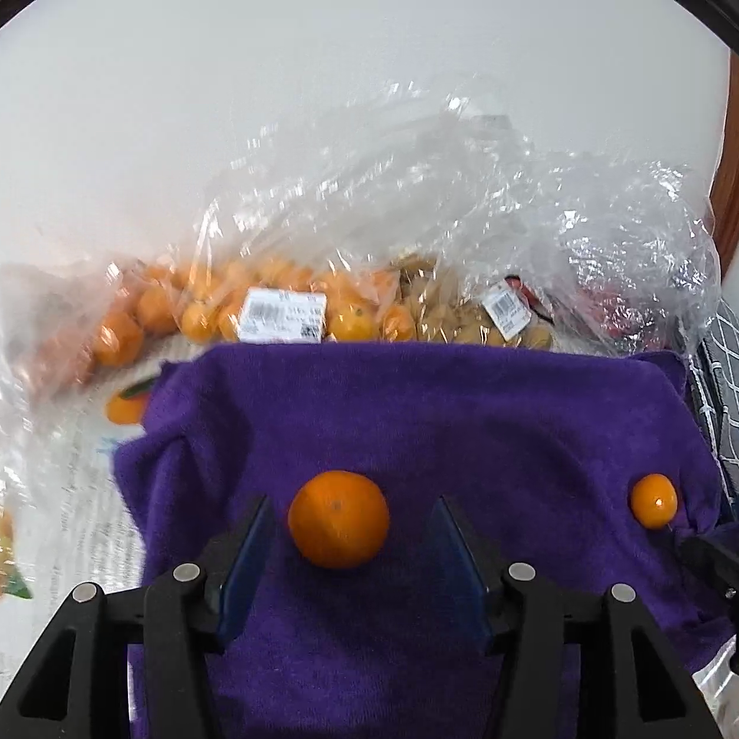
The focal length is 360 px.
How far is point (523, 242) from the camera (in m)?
0.239
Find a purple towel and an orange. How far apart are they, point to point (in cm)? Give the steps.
Purple towel: pixel (345, 669), depth ≈ 12.0 cm
Orange: pixel (338, 517), depth ≈ 13.6 cm
Difference in the image plane ≈ 6.4 cm
Depth difference = 13.6 − 12.0 = 1.6 cm
Straight-line distance = √(difference in the image plane² + depth difference²) = √(6.4² + 1.6²) = 6.6 cm
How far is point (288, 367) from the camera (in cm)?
19.2
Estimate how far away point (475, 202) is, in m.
0.240
